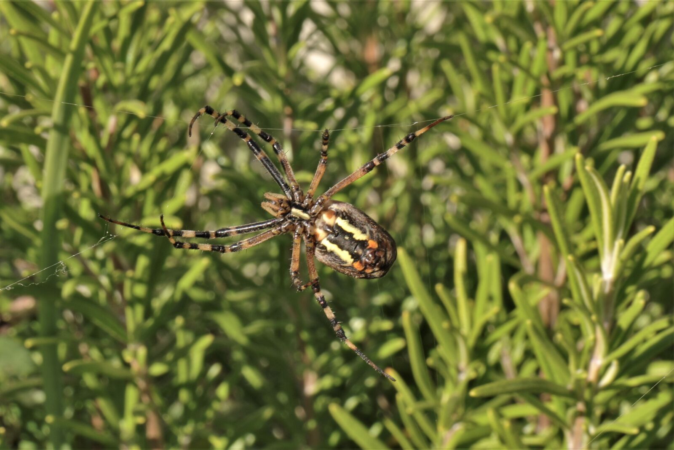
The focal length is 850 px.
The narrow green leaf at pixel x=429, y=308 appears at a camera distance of eleven centimetres.
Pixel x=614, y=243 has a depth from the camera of ten centimetres.
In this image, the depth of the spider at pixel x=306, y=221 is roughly thirteen centimetres.
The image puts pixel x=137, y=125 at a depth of eleven centimetres.
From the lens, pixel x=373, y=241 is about eleven centimetres away.
